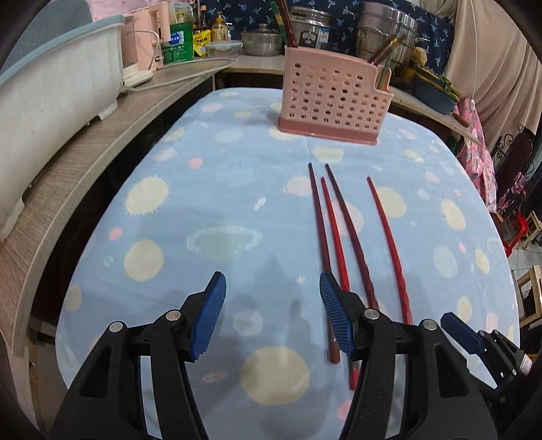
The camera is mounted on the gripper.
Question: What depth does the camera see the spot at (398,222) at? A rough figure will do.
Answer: Roughly 23 cm from the viewpoint.

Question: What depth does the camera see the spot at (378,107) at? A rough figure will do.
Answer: Roughly 28 cm from the viewpoint.

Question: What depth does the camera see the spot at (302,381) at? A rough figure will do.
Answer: Roughly 13 cm from the viewpoint.

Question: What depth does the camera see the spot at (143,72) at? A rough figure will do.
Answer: Roughly 36 cm from the viewpoint.

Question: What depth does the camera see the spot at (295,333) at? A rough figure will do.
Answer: Roughly 15 cm from the viewpoint.

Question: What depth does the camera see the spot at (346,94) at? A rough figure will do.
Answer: Roughly 26 cm from the viewpoint.

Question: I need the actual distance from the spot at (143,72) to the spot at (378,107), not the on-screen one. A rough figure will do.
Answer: ~55 cm

